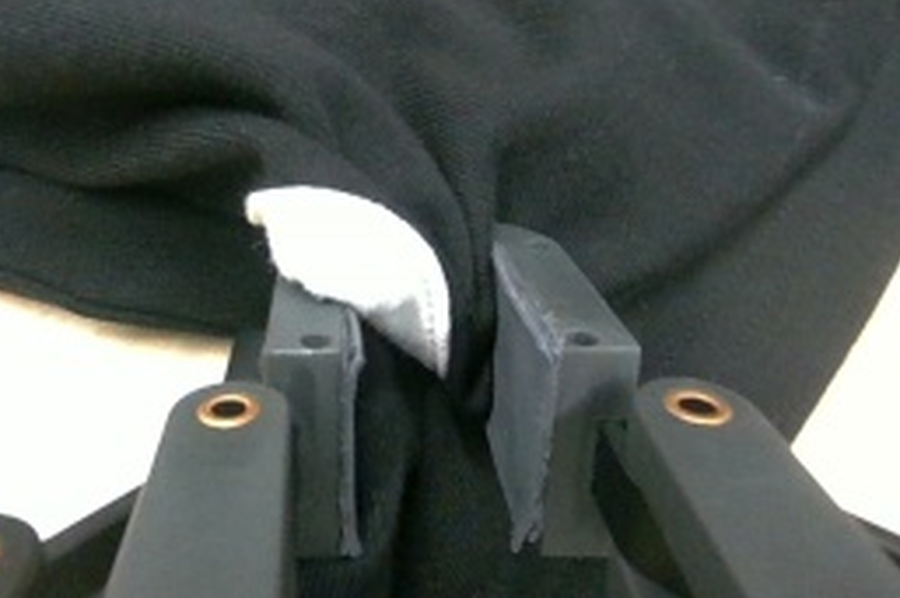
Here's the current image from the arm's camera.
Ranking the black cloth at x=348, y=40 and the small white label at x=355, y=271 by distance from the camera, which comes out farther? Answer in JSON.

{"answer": "black cloth"}

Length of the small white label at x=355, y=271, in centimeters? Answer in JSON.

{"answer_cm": 3}

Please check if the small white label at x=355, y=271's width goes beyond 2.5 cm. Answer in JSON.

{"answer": false}

